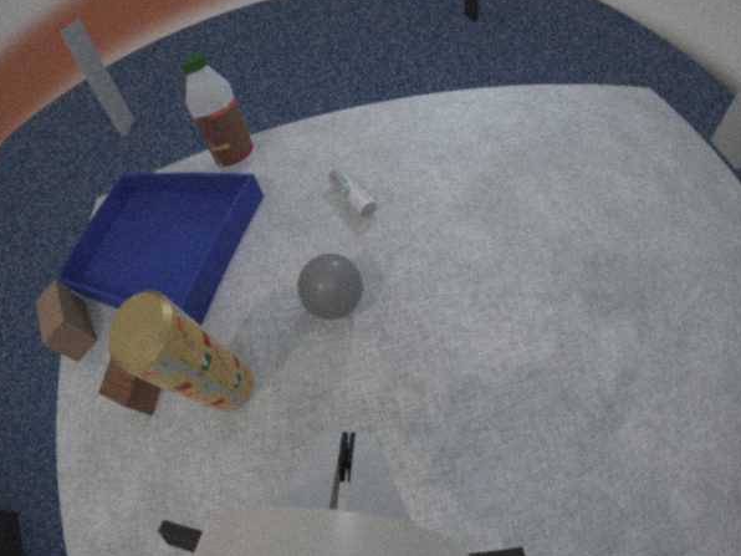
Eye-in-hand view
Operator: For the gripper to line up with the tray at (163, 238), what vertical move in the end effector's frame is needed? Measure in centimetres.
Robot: About 3.6 cm up.
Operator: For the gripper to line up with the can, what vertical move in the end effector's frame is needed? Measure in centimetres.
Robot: About 1.1 cm up.
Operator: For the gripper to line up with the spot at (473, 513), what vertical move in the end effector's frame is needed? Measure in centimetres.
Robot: About 12.9 cm down.
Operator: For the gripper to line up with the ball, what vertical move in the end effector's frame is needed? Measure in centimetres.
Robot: About 1.8 cm up.
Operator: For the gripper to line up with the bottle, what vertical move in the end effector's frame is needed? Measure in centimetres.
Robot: About 17.7 cm up.
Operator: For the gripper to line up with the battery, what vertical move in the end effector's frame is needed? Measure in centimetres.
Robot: About 8.0 cm up.
